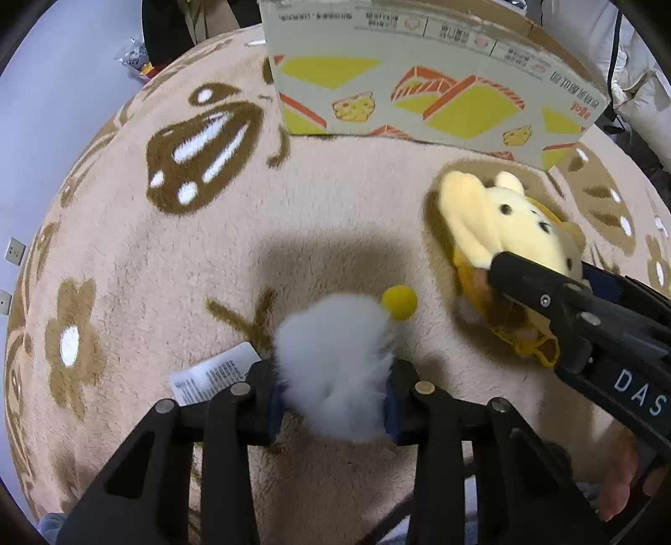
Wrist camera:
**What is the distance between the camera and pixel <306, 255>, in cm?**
14.6 cm.

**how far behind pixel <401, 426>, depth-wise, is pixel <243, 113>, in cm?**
11.2 cm.

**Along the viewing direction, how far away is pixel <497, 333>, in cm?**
12.2 cm.

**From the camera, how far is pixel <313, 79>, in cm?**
12.2 cm.

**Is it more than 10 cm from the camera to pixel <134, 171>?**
Yes.

